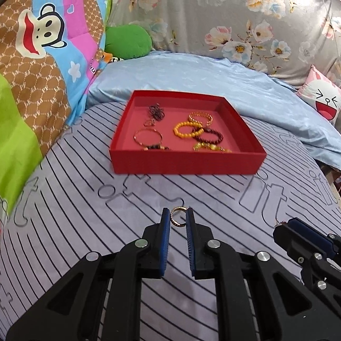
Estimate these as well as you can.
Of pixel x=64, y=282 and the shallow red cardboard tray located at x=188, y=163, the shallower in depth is pixel x=64, y=282.
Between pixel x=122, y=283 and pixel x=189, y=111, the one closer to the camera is pixel x=122, y=283.
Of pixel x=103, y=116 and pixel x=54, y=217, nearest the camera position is pixel x=54, y=217.
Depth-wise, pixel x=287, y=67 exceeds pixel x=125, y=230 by 61.4 cm.
